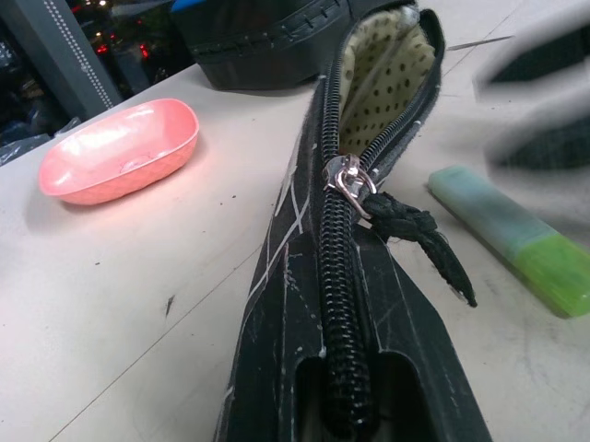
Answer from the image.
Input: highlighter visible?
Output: yes
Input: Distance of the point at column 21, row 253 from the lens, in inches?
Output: 12
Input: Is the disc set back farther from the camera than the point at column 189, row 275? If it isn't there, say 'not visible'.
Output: not visible
